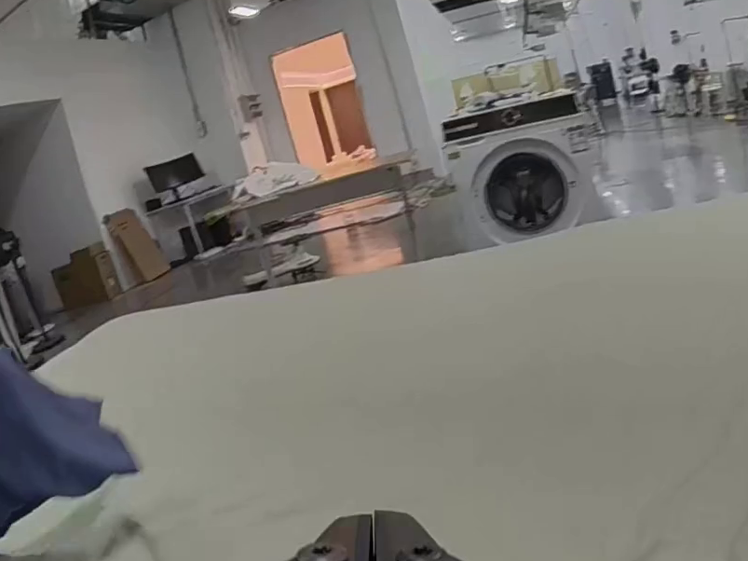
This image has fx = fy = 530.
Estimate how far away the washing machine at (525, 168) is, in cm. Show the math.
Actual size ≈ 62.4 cm
Edge pixels: (454, 184), (597, 153)
Size in pixels = sqrt((597 - 454)^2 + (184 - 153)^2) = 146 px
Distance = focal length * actual size / size in pixels = 530 * 62.4 / 146 = 226.5 cm
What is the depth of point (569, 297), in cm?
75.3
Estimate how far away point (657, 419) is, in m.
0.43
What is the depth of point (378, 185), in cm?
230.7
